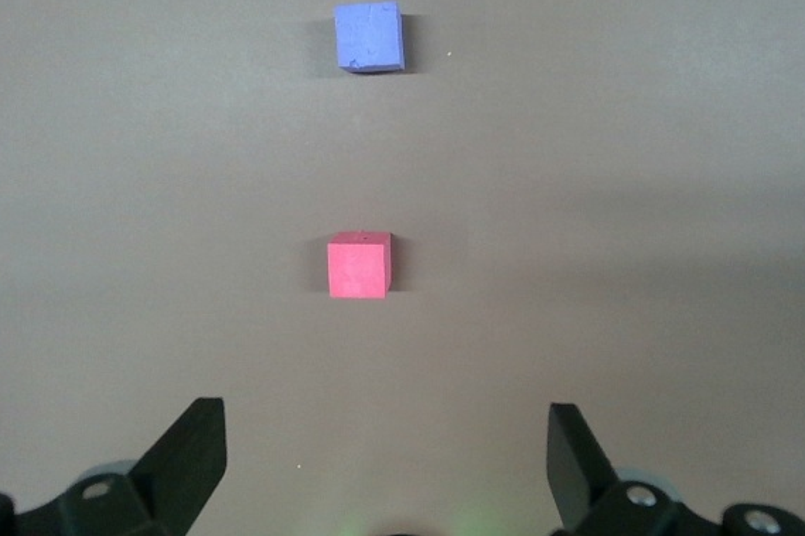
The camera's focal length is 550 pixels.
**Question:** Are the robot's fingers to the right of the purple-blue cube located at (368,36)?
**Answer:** yep

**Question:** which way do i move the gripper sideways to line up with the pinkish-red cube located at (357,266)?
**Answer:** left

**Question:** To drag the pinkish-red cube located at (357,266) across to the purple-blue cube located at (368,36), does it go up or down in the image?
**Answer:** up

